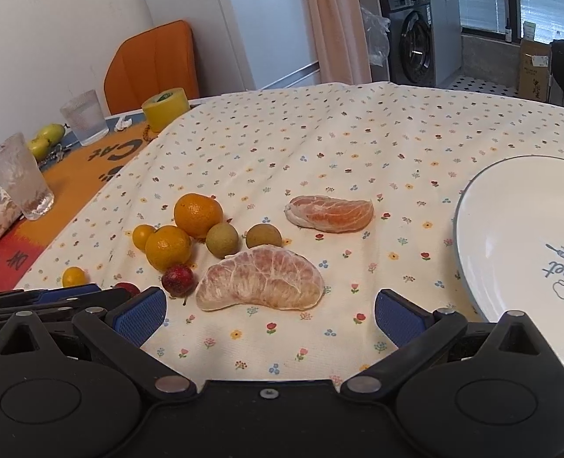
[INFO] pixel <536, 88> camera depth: 157 cm
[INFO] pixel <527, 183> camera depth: 21 cm
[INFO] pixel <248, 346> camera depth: 20 cm
